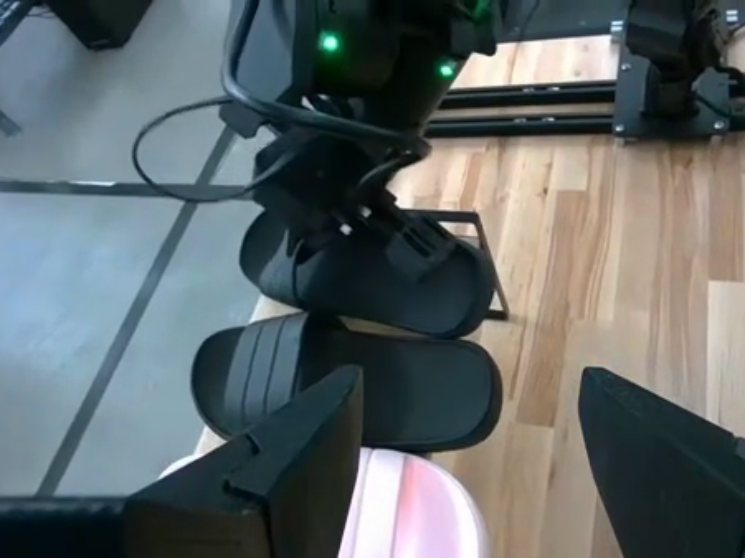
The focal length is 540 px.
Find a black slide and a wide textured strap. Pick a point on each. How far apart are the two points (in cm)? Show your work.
Black slide: pixel (369, 299), depth ≈ 43.3 cm
Wide textured strap: pixel (266, 360), depth ≈ 40.3 cm
Gap across the image ≈ 8.7 cm
Depth gap = 43.3 - 40.3 = 3.0 cm
Straight-line distance = √(gap across the image² + depth gap²) = √(8.7² + 3.0²) = 9.2 cm
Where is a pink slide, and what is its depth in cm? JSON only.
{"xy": [413, 552], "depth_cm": 31.7}
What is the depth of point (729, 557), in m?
0.063
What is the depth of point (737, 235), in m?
0.566
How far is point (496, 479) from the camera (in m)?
0.514
